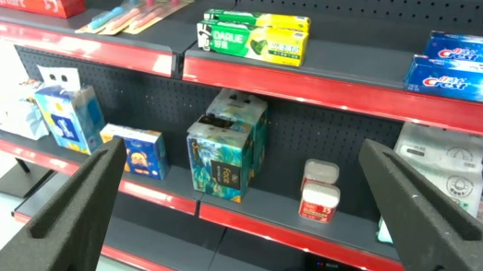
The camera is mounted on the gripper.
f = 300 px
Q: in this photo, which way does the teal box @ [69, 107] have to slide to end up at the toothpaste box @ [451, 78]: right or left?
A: right
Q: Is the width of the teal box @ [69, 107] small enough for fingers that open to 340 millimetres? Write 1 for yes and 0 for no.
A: 1
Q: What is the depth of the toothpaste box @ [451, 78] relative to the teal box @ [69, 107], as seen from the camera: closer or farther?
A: closer
